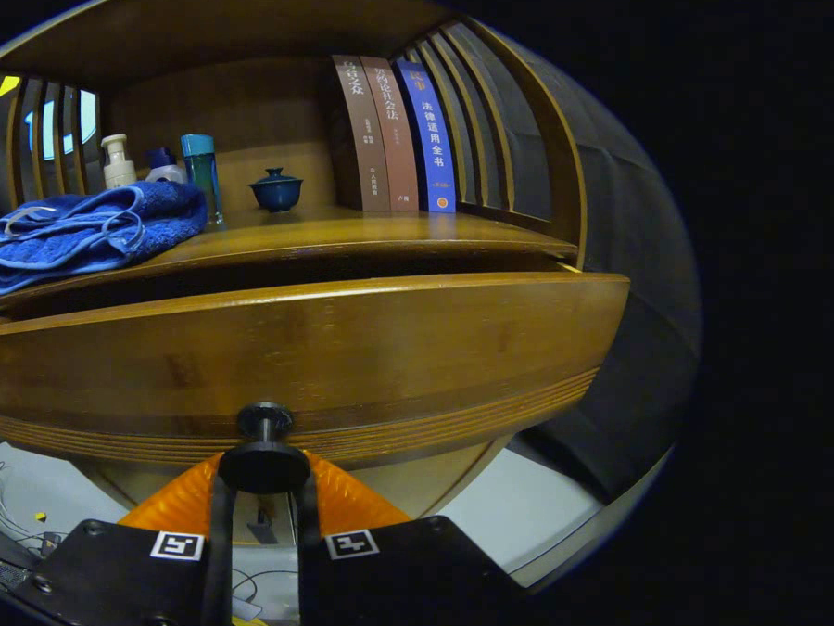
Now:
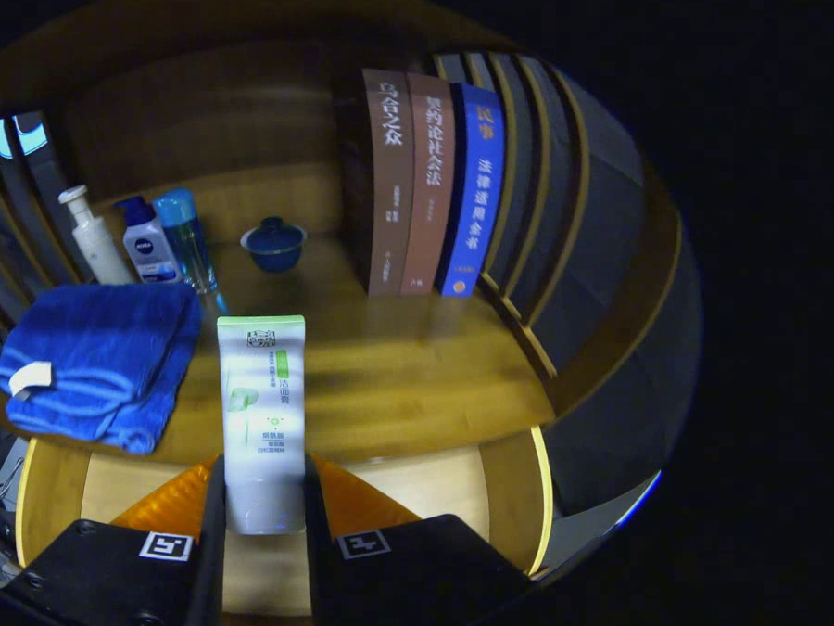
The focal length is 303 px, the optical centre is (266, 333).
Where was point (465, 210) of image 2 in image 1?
[424, 137]
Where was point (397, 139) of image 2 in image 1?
[359, 91]
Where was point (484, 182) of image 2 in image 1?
[430, 116]
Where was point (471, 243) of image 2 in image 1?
[438, 161]
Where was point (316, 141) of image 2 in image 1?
[308, 128]
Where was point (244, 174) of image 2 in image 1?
[250, 153]
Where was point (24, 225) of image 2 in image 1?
[65, 159]
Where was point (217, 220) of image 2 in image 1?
[224, 192]
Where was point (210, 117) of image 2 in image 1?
[227, 110]
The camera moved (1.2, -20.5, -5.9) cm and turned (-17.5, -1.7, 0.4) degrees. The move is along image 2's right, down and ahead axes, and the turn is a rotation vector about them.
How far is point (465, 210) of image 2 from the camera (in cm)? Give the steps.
Same point in image 1: (424, 137)
Lens distortion: too large to triangulate
Depth ≈ 20.6 cm
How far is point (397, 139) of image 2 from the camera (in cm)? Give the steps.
Same point in image 1: (359, 91)
Lens distortion: too large to triangulate
Depth ≈ 17.1 cm
